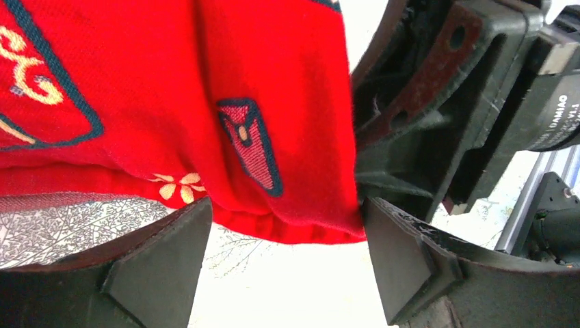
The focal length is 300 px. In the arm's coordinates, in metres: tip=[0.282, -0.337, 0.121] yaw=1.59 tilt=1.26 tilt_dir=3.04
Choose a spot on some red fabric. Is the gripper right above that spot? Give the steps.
Red fabric: pixel (117, 130)
Spot straight below the gripper: (252, 227)
Gap right in the image ≈ -0.083 m
Gap up in the image ≈ 0.030 m
Image right, in the arm's axes = (cos(yaw), sin(yaw)) = (cos(1.59), sin(1.59)) = (-0.019, 1.000)
Image up, in the arm's axes = (-sin(yaw), cos(yaw)) = (-1.000, -0.019)
Move = gap right * image right + gap up * image up = -0.083 * (-0.019, 1.000) + 0.030 * (-1.000, -0.019) = (-0.028, -0.084) m
New position = tip + move = (0.282, -0.337) + (-0.028, -0.084) = (0.254, -0.421) m
Distance to move = sqrt((-0.028)^2 + (-0.084)^2) = 0.089 m
Lined up (within 0.02 m)? 0.089 >= 0.02, so no
